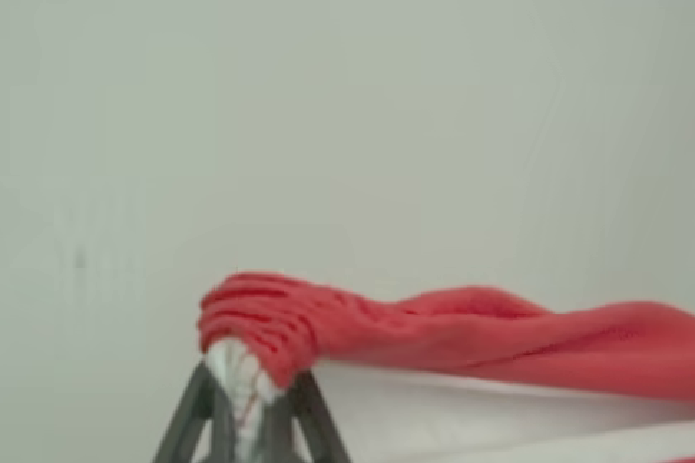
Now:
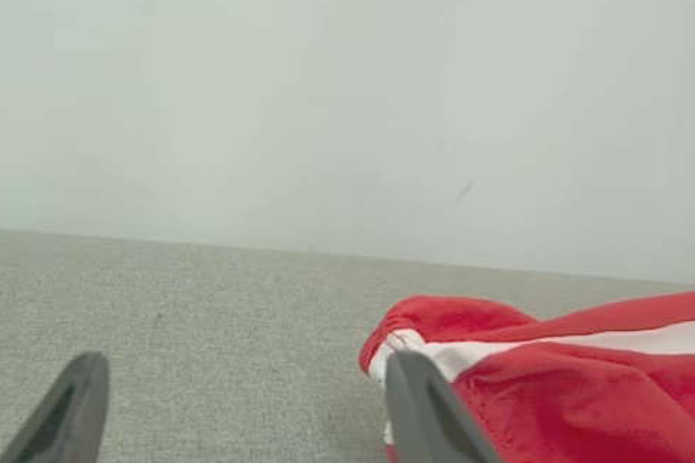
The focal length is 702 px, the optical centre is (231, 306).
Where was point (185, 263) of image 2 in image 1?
out of view
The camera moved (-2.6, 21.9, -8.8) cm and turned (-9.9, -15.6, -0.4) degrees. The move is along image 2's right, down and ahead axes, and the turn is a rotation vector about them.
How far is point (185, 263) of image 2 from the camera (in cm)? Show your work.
Same point in image 1: out of view, so can't triangulate
Estimated depth ≈ 35.8 cm
